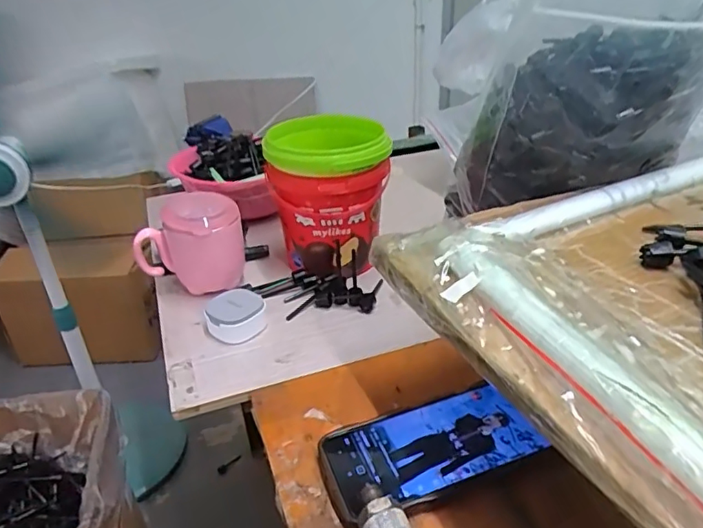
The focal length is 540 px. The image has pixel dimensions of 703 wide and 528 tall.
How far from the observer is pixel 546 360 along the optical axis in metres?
0.264

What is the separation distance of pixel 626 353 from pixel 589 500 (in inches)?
6.53

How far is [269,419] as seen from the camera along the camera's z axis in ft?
1.403

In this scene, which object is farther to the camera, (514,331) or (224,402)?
(224,402)

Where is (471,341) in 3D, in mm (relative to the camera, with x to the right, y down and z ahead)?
(67, 43, 298)

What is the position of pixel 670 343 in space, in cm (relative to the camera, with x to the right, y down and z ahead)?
(16.5, 4.1, 27.8)

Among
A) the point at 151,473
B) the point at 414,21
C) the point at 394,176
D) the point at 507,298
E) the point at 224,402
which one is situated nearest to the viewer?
the point at 507,298

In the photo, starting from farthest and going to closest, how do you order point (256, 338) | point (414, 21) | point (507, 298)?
point (414, 21)
point (256, 338)
point (507, 298)

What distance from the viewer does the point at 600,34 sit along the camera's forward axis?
0.495 meters

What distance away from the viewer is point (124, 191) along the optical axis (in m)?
1.088

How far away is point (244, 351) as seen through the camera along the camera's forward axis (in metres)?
0.508

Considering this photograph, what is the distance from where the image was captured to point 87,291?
1503mm

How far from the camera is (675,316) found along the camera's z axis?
29.8 cm

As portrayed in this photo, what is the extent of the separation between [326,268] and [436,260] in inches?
9.97

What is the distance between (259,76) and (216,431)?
1.118m

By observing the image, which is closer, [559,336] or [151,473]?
[559,336]

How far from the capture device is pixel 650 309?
1.002 ft

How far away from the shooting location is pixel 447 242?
35.8 cm

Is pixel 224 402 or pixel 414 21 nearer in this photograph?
pixel 224 402

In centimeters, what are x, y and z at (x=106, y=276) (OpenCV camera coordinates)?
(-67.5, 3.5, 148.4)

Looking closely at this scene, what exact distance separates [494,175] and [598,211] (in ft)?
0.370

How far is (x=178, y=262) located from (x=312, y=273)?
0.467 ft

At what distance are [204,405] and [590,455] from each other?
320 mm
